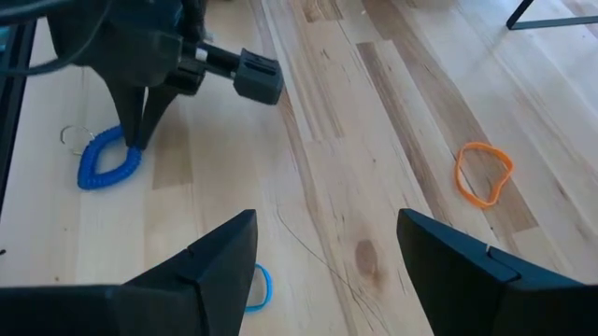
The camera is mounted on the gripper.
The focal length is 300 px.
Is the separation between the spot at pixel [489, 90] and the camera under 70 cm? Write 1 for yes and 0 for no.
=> 1
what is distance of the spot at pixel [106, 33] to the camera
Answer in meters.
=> The spot at pixel [106, 33] sits 0.142 m from the camera.
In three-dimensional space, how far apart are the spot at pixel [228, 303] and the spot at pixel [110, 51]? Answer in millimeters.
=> The distance of the spot at pixel [228, 303] from the spot at pixel [110, 51] is about 141 mm.
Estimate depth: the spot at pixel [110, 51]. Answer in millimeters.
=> The z-distance from the camera to the spot at pixel [110, 51] is 149 mm.
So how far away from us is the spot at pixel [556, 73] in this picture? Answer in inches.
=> From where the picture was taken, the spot at pixel [556, 73] is about 13.4 in away.
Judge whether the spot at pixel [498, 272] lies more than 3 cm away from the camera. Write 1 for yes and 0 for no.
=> 1
